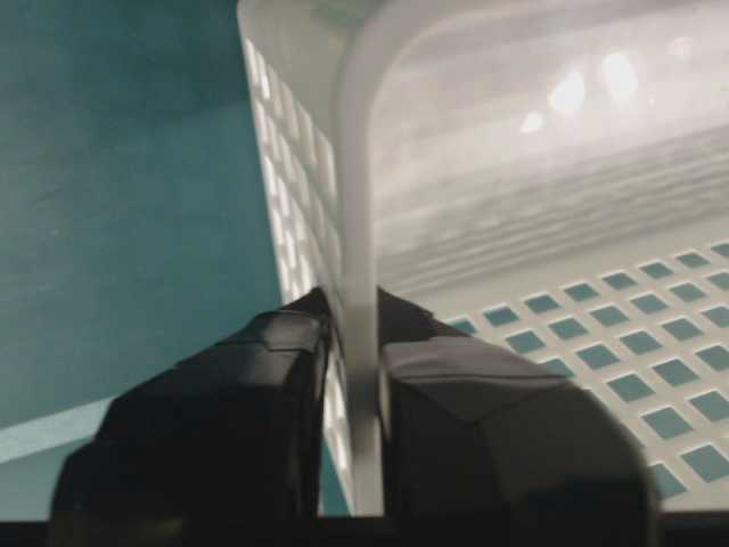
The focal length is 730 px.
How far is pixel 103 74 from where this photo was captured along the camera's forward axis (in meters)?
0.197

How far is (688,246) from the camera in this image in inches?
10.35

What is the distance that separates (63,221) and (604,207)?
0.599 feet

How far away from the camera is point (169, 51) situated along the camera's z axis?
20.0cm

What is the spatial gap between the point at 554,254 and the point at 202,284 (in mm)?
124

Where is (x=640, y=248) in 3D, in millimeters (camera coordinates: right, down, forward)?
(105, -7, 262)

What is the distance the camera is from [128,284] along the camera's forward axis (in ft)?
0.740

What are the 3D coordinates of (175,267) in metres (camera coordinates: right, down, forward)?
(-0.055, -0.001, 0.228)

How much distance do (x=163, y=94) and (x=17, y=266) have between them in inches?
2.62

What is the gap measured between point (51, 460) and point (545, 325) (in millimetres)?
171

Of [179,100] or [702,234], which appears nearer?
[179,100]

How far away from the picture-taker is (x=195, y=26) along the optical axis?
0.199 metres

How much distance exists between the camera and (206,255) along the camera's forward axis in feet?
0.753

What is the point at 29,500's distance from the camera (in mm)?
246

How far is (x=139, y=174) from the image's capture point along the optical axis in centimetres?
21.2

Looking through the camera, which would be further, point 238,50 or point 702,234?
point 702,234

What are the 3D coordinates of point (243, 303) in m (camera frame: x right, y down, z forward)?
(-0.036, 0.011, 0.240)

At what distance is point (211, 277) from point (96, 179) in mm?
47

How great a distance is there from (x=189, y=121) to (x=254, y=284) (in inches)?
2.28

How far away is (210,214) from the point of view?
224mm
